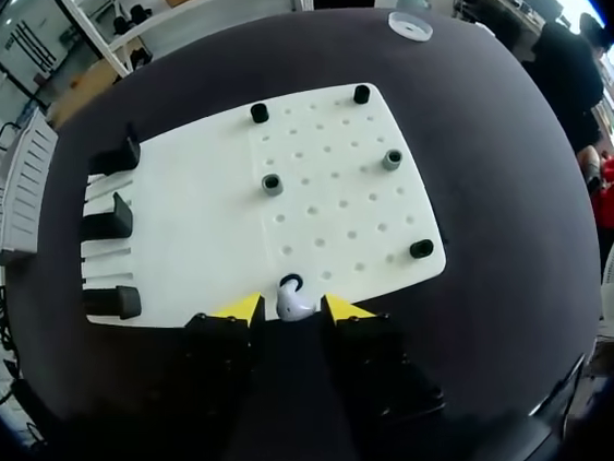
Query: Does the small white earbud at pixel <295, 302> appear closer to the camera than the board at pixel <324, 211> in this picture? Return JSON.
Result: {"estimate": true}
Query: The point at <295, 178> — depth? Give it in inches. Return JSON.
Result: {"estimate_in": 5.8}
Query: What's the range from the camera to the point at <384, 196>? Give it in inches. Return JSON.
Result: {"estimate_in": 5.6}
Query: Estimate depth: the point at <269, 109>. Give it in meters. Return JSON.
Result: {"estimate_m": 0.160}
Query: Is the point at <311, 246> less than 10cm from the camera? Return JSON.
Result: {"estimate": false}
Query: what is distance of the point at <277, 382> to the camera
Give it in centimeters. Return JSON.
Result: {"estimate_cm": 12.5}
